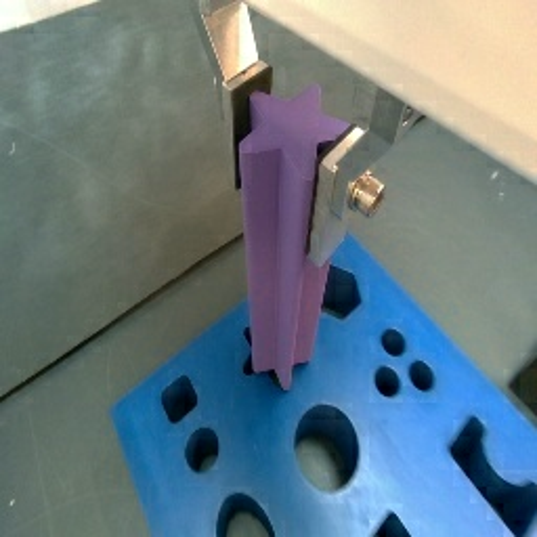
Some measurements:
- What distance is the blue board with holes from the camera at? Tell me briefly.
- Roughly 0.213 meters.
